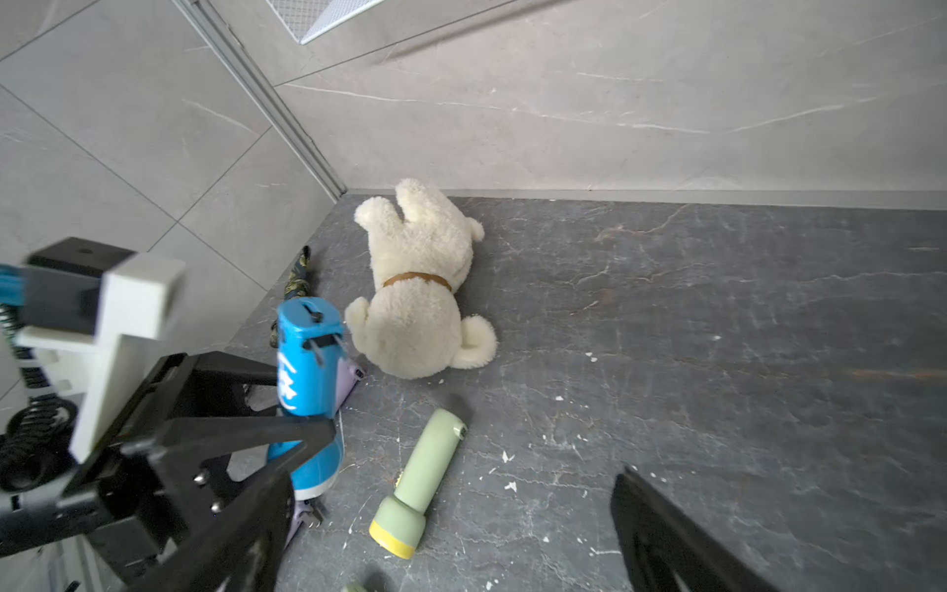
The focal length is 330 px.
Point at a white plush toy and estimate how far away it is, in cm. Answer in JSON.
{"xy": [412, 336], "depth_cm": 34.4}
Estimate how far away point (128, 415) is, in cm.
17.6
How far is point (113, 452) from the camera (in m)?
0.16
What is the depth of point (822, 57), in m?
0.28
